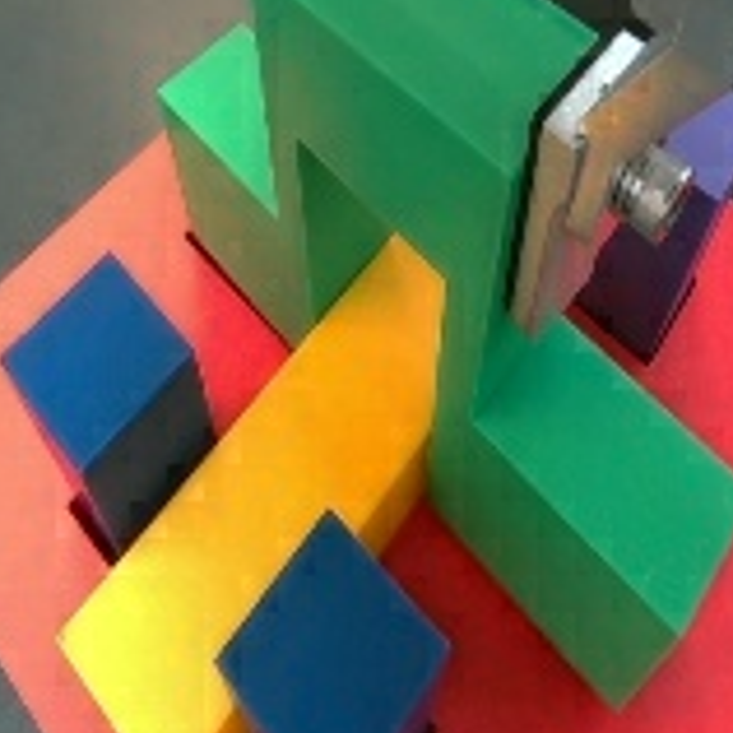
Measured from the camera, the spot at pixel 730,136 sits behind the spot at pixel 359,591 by 4.5cm.
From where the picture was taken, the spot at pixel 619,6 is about 30.0cm away.
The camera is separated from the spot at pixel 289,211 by 17.6cm.
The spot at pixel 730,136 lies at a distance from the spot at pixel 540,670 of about 11.2cm.
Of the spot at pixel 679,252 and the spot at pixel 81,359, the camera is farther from the spot at pixel 679,252.
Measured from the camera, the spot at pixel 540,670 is 18.3cm away.
